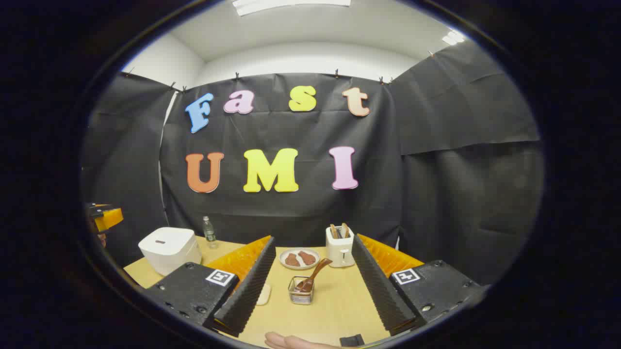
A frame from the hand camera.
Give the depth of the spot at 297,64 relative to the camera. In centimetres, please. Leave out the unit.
100.3

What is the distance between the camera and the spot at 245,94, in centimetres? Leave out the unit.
93.5

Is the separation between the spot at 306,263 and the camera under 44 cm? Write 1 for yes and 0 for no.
0

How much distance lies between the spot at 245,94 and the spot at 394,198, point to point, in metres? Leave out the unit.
1.386

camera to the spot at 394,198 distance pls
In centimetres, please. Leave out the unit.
97.2

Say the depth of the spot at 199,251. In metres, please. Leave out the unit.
0.530

